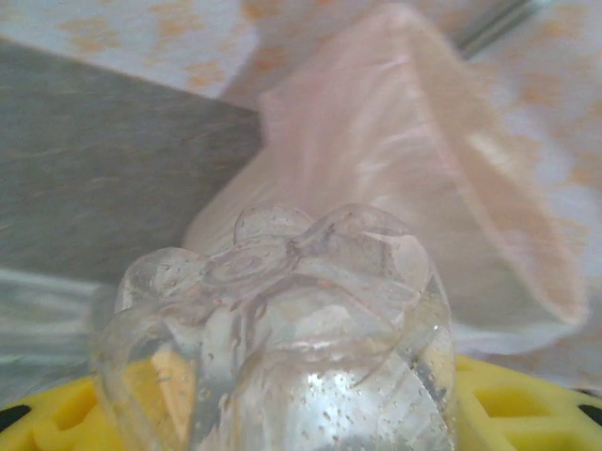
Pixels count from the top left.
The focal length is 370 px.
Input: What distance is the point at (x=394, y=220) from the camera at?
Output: 19.2 cm
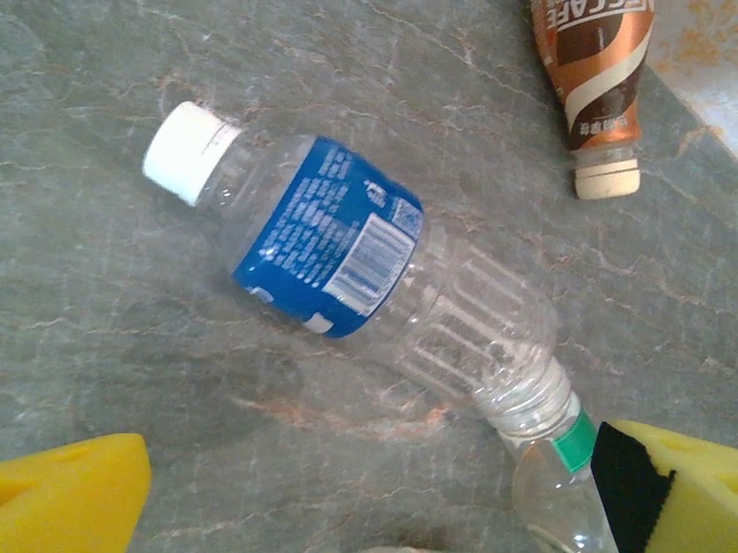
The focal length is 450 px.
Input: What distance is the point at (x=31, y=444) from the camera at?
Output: 15.8 cm
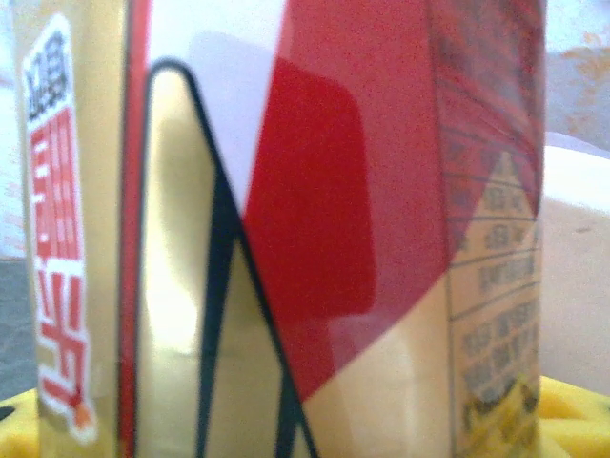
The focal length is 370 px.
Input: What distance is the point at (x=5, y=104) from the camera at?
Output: 42.3 cm
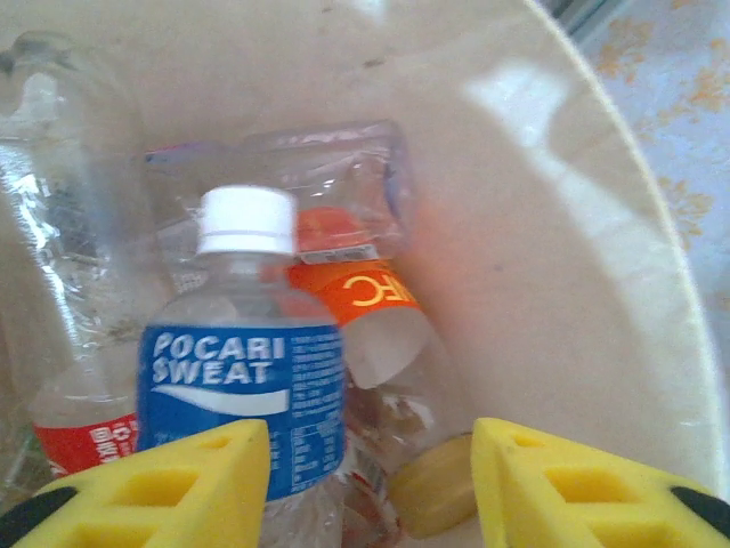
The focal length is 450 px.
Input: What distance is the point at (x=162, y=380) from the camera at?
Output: 11.9 cm
